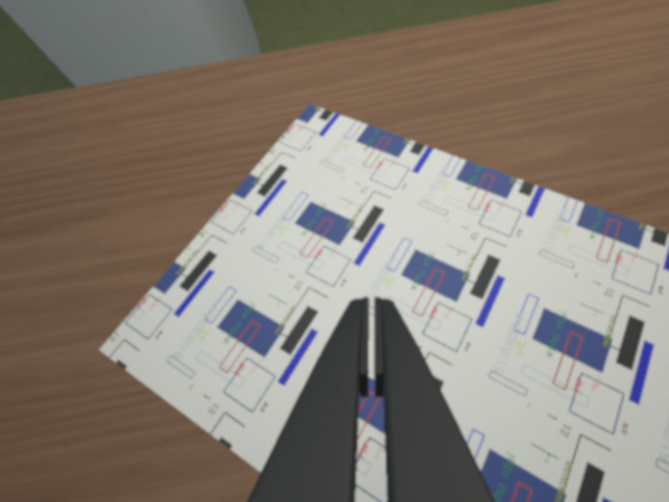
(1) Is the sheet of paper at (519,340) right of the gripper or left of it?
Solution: right
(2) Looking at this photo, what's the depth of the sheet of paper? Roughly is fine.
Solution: 7 in
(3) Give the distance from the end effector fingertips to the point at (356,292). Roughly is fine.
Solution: 5 in
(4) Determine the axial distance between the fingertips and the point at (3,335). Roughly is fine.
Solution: 4 in
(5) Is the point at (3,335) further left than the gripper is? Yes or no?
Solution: yes
